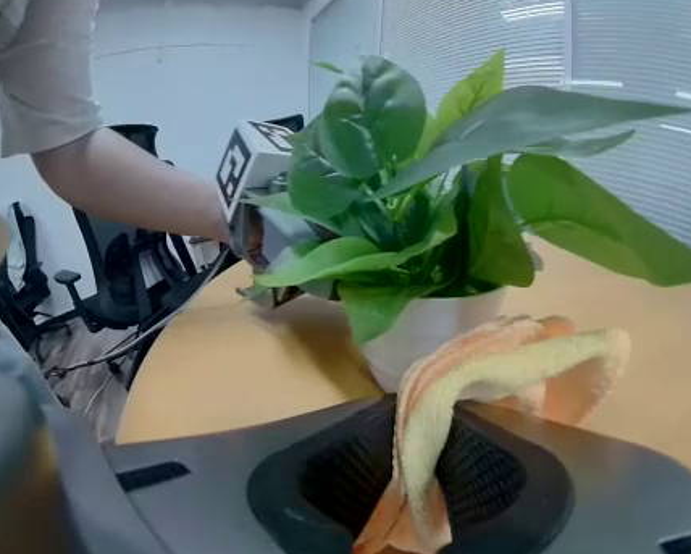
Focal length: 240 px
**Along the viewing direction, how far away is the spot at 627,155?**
0.395 m from the camera.

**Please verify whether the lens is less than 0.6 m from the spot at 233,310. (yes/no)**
yes

